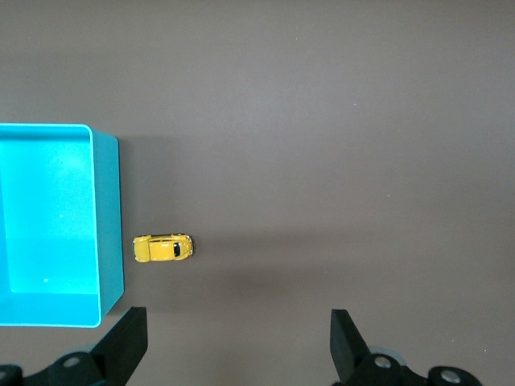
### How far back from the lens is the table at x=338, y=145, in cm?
55.7 cm

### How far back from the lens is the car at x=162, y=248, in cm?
55.2 cm

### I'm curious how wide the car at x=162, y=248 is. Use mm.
47 mm

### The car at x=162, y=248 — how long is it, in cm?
10.8 cm

